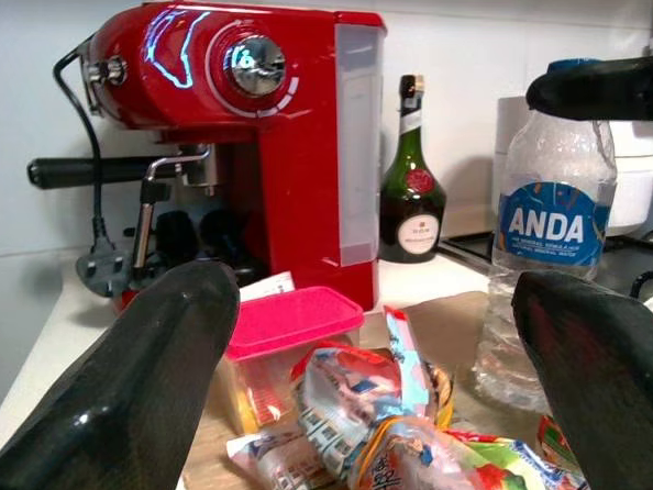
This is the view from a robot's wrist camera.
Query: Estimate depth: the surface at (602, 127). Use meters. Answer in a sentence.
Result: The surface at (602, 127) lies at roughly 0.228 meters from the camera.
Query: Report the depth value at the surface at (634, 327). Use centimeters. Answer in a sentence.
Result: The camera sees the surface at (634, 327) at a depth of 6.5 centimeters.
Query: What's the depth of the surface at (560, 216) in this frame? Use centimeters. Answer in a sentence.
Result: Along the camera's viewing axis, the surface at (560, 216) is 23.1 centimeters out.
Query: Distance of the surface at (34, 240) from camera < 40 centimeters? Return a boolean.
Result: false
